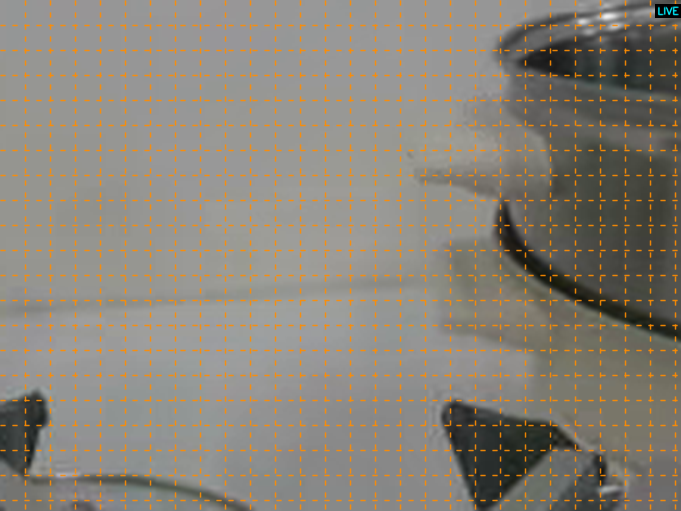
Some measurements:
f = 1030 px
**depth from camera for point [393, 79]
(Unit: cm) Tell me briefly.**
That's 71.7 cm.

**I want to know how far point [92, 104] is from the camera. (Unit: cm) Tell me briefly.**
I'd estimate 70.5 cm.

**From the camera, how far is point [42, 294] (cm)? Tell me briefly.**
75.2 cm, roughly.

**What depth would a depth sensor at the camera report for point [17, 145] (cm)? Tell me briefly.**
Looks like 71.2 cm.

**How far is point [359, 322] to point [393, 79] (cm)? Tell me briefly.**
16.9 cm

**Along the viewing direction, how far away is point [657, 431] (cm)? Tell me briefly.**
About 34.8 cm from the camera.

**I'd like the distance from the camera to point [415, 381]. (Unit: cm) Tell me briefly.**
Maybe 62.7 cm.

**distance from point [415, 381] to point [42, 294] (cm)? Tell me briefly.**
approx 29.7 cm

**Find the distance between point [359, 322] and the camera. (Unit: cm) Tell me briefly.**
70.1 cm or so.

